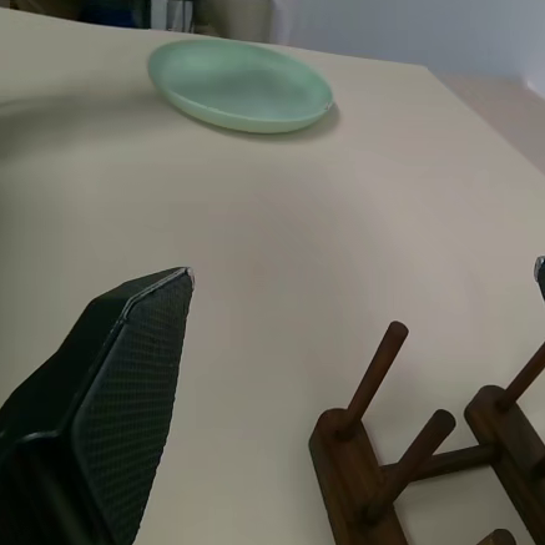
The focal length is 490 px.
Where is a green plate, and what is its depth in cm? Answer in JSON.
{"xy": [237, 86], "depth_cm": 50.5}
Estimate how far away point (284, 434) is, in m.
0.235
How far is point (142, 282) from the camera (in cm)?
8.5
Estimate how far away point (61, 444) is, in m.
0.055
